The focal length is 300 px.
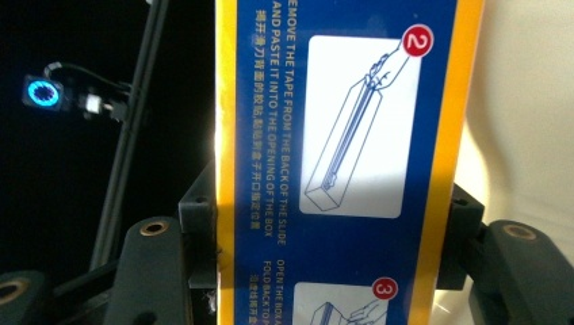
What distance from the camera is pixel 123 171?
743mm

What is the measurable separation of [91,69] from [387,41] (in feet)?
2.78

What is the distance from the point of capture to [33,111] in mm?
688

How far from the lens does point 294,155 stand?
0.07m

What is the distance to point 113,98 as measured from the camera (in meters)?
0.74

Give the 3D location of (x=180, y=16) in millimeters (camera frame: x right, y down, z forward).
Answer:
(-272, -374, 754)

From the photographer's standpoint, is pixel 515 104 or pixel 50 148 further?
pixel 50 148

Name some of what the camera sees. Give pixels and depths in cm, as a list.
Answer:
- box (345,155): 6.9 cm

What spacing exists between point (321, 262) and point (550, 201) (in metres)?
0.25

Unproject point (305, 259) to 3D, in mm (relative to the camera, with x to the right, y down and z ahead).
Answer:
(5, 25, 75)

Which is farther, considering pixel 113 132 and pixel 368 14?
pixel 113 132

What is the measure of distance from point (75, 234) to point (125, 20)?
55.9cm

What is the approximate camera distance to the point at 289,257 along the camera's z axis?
0.07m

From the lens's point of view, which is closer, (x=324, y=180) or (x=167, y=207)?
(x=324, y=180)

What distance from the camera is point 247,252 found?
0.07 metres

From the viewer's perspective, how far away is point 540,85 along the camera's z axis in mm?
250

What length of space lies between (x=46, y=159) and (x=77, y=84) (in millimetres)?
197

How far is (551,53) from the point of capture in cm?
24.9
